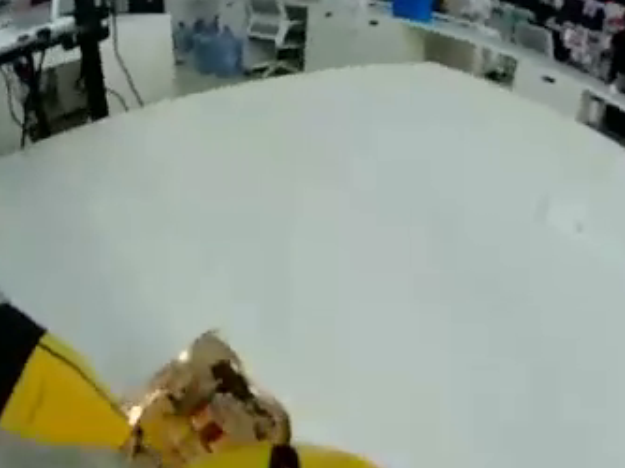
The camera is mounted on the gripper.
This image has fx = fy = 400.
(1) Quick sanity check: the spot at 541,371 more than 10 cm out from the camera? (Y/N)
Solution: Y
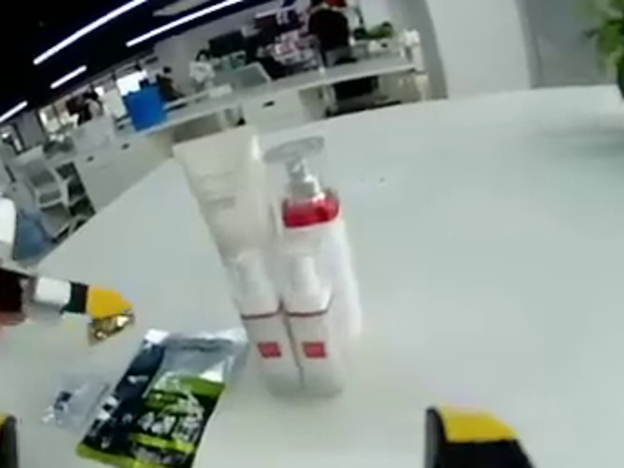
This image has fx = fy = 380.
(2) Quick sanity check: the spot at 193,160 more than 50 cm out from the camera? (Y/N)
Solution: N
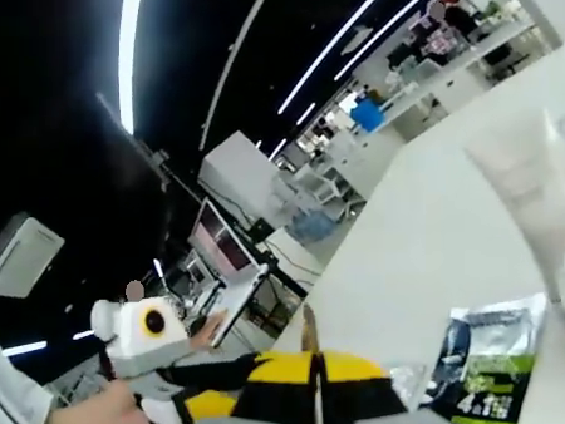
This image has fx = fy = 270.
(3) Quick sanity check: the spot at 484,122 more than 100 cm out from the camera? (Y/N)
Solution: N
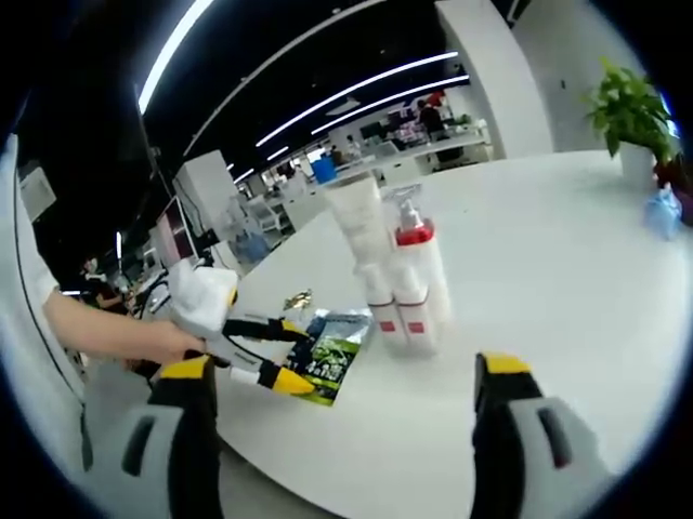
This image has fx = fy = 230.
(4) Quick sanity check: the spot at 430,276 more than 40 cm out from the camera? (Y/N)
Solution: N
